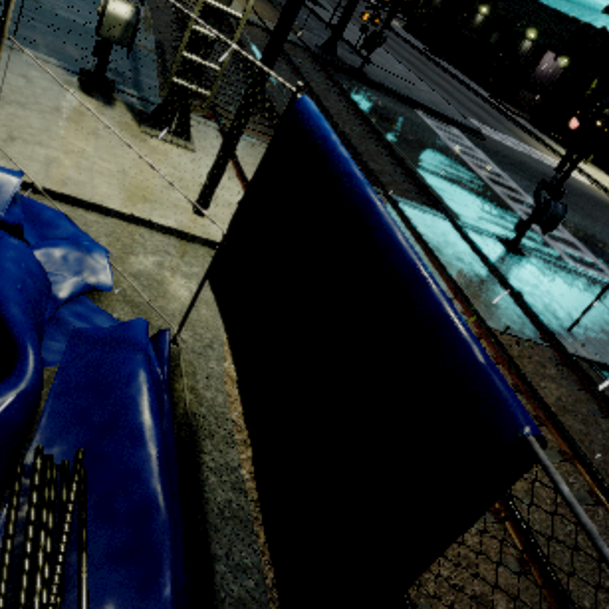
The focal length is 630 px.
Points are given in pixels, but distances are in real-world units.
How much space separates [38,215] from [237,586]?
508 cm

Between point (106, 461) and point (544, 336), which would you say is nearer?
point (106, 461)

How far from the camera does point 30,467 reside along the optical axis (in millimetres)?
5041

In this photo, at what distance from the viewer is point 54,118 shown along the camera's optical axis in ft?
33.6

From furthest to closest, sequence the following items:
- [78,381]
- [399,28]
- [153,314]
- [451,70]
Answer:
[399,28] > [451,70] > [153,314] > [78,381]

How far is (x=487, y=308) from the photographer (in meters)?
12.8

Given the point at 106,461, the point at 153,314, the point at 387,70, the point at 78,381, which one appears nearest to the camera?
the point at 106,461

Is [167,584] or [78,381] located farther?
[78,381]

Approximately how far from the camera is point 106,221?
8.73 m

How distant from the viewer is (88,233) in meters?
8.28

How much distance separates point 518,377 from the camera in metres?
10.6

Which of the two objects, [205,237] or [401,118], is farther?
[401,118]

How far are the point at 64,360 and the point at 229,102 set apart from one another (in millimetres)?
11721

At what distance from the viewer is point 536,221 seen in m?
16.5

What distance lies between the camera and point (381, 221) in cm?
395

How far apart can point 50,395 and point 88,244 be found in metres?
2.41

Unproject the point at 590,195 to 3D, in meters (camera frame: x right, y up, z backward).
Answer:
(15.81, 6.07, -36.11)

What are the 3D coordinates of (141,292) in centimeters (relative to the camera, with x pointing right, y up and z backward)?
(-194, 14, -744)

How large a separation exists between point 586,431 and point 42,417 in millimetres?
8511

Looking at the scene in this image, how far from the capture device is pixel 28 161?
871 centimetres

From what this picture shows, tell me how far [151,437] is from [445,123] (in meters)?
29.6

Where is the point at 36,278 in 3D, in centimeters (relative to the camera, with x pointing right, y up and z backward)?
(-277, 27, -641)

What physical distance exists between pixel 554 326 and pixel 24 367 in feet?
38.3
